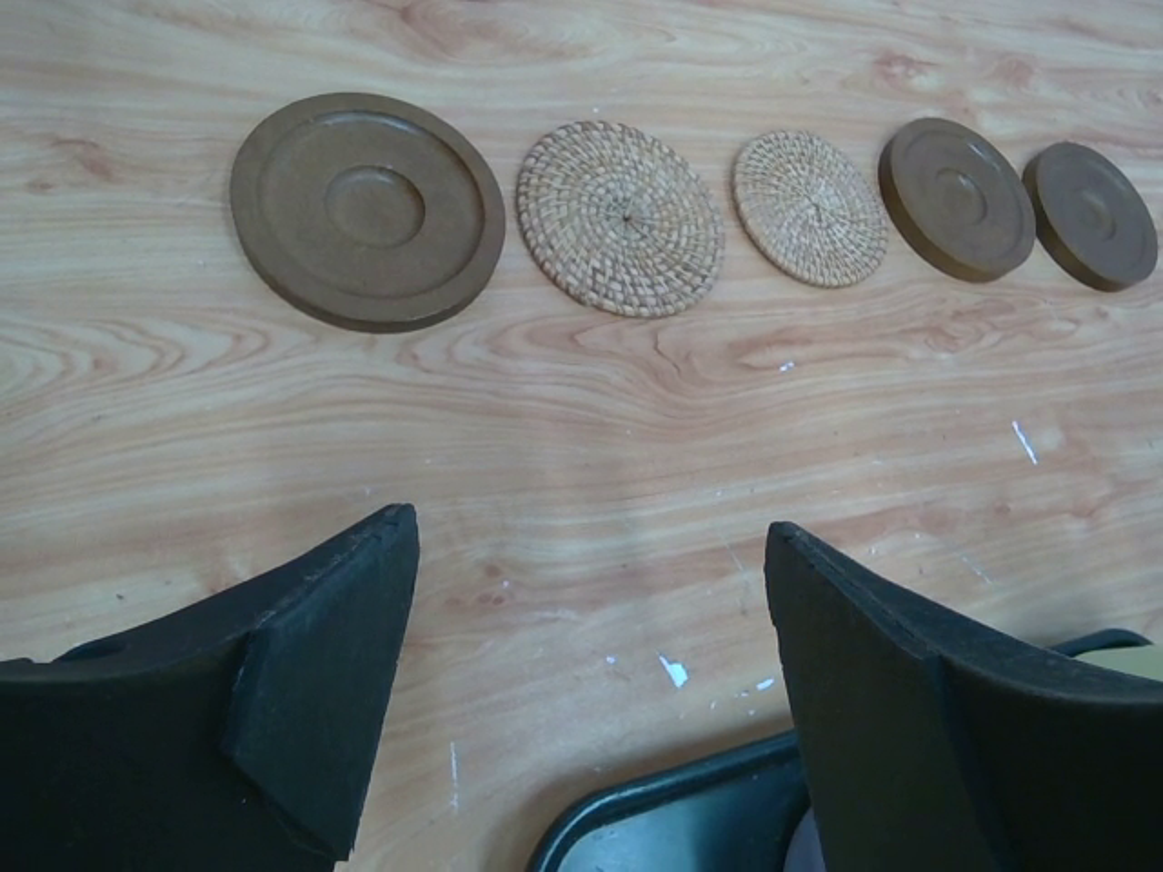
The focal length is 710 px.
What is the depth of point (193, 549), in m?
0.242
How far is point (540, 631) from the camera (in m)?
0.273
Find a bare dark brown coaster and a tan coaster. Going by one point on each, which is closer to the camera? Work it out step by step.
Bare dark brown coaster: pixel (1096, 227), depth ≈ 46.7 cm
Tan coaster: pixel (620, 222), depth ≈ 33.9 cm
Compare the depths: 33.9 < 46.7
Closer: tan coaster
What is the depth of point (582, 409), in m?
0.308
